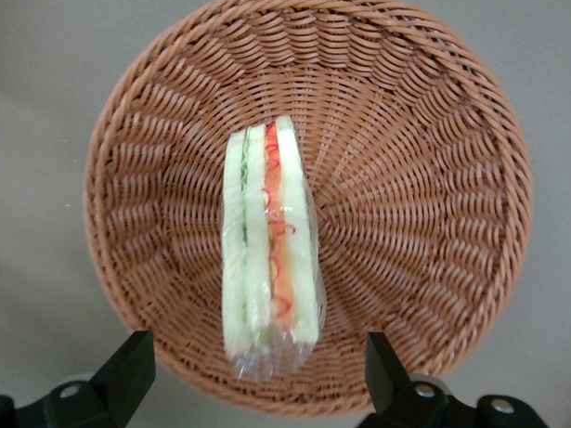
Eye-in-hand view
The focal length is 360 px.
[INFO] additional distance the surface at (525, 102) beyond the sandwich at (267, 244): 7.1 cm
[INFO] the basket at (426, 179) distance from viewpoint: 26.3 cm
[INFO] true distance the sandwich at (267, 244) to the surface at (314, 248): 3.2 cm
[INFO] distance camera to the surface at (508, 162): 21.5 cm
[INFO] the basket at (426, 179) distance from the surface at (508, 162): 5.7 cm
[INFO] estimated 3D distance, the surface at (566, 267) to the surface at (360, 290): 17.0 cm
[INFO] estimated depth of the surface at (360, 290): 28.7 cm
